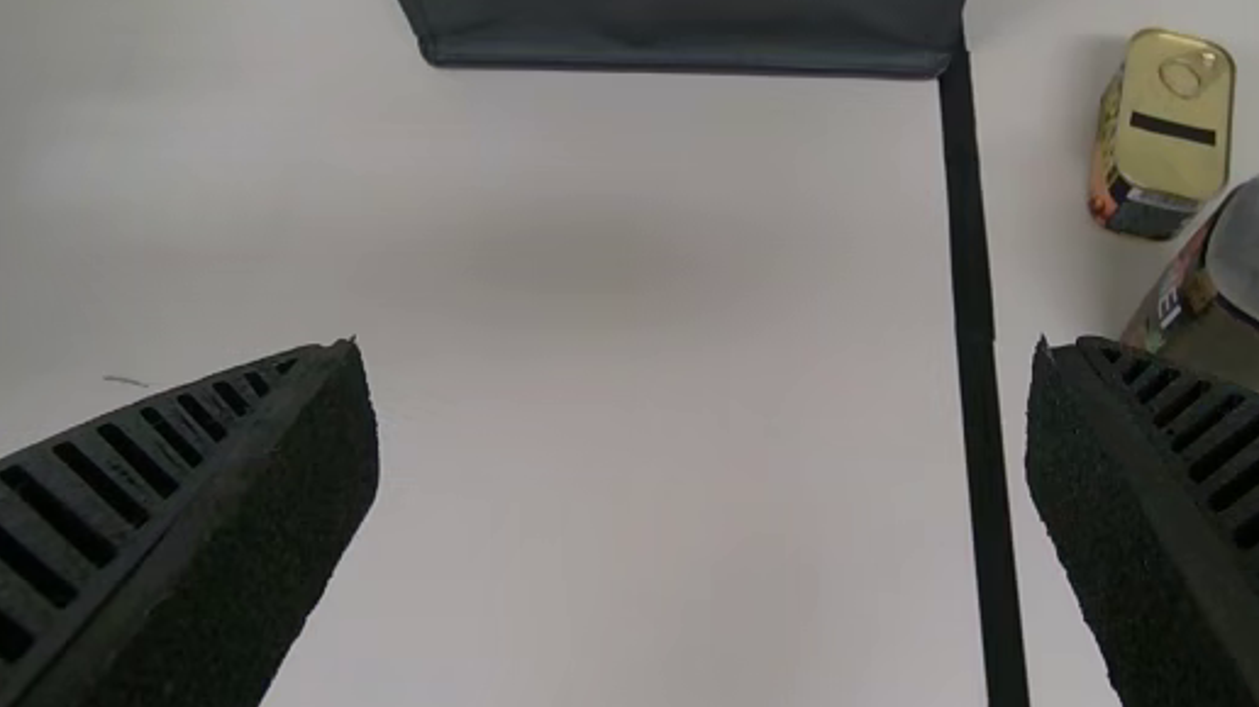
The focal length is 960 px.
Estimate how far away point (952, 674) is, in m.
0.41
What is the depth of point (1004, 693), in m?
0.41
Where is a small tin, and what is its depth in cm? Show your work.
Location: (1167, 110)
Edge pixels: (1153, 238), (1175, 32)
Span in the image = √((1175 − 1153)² + (238 − 32)²) = 207 px
True span ≈ 10.7 cm
Distance from the camera = focal length × true span / span in the image = 960 × 10.7 / 207 = 49.6 cm
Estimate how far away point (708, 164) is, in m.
0.51
